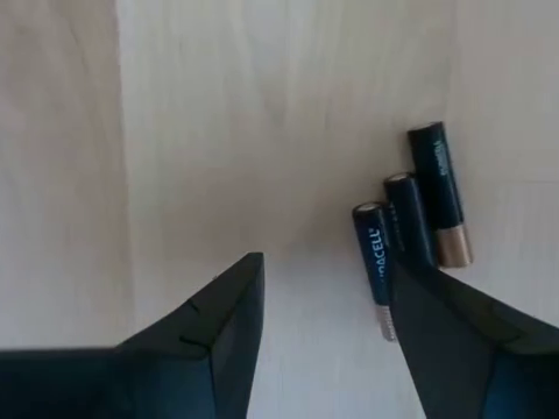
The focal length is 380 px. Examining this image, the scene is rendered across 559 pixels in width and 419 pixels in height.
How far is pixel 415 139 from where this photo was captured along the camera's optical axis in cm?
10.4

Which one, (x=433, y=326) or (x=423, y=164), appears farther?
(x=423, y=164)

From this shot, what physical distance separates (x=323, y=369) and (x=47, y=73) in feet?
0.385

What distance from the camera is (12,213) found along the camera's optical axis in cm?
10.9

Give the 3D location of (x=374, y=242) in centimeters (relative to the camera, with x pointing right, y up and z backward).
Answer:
(2.7, -0.9, -10.7)

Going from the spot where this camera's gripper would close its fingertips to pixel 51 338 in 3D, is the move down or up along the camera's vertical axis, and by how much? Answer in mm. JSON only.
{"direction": "down", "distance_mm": 20}

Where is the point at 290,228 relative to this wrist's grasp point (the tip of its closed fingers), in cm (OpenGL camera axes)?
(-1.1, 1.3, -0.3)

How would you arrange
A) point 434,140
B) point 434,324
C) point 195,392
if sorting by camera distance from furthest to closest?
point 434,140 → point 434,324 → point 195,392

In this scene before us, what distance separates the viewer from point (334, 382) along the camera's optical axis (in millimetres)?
121

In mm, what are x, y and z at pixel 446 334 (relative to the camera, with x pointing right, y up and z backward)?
(33, -24, -73)

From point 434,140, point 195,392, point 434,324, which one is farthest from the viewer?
point 434,140

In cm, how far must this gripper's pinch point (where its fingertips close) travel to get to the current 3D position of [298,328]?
2.2

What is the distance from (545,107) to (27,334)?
168 millimetres

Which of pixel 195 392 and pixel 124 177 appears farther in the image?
pixel 124 177

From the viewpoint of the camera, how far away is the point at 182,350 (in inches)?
2.24

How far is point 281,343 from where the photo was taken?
0.118 metres

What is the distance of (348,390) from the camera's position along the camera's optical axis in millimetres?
122

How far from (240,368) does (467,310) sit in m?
0.046

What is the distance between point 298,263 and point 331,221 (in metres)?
0.016

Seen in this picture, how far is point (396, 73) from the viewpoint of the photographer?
0.344 feet

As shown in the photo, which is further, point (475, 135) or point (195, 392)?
point (475, 135)

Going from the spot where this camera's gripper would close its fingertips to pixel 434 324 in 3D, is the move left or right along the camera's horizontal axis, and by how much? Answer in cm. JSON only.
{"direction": "right", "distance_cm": 1.8}

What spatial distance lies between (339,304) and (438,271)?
0.037 m

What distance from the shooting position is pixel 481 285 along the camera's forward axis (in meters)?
0.117

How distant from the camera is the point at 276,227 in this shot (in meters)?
0.112

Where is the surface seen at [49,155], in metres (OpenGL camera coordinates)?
(-0.064, 0.015, -0.107)

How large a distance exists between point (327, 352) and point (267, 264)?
0.035 metres
